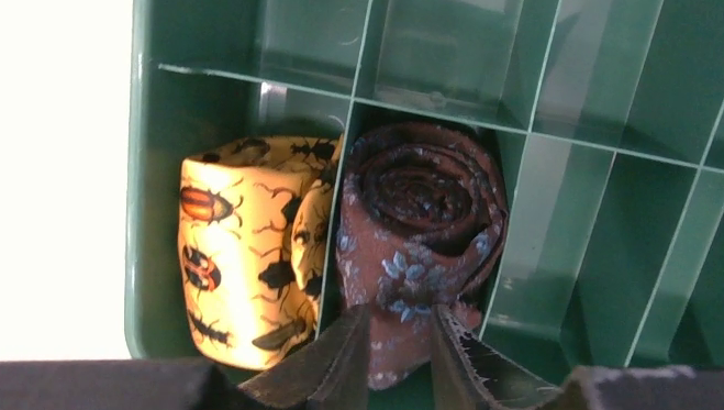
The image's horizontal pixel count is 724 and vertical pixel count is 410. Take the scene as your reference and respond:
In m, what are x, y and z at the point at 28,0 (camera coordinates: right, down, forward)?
(-0.152, -0.094, 0.229)

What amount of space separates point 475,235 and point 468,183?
2.0 centimetres

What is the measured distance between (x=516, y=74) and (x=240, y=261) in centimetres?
12.7

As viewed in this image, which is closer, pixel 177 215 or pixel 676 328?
pixel 177 215

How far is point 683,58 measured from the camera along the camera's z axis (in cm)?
16.9

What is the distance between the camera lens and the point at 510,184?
0.166 meters

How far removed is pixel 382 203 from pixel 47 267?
20.9 cm

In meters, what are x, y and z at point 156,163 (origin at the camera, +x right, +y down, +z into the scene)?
(-0.067, -0.014, 0.162)

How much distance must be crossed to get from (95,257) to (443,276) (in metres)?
0.201

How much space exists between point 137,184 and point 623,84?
0.201 m

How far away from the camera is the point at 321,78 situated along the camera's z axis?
0.220m

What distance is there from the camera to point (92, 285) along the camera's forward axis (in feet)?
0.892

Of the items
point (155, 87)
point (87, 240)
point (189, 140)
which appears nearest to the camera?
point (155, 87)

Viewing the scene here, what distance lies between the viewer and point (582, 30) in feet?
0.659

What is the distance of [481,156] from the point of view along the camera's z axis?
176mm

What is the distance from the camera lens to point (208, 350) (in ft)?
0.567

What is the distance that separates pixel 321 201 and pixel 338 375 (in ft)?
0.303

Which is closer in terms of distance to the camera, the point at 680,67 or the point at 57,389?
the point at 57,389

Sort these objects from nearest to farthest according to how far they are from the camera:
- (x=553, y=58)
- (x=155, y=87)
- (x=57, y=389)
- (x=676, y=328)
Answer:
(x=57, y=389), (x=155, y=87), (x=553, y=58), (x=676, y=328)

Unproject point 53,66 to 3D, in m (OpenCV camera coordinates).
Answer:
(-0.146, -0.066, 0.237)

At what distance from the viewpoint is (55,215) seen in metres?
0.262

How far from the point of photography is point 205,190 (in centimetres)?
15.6
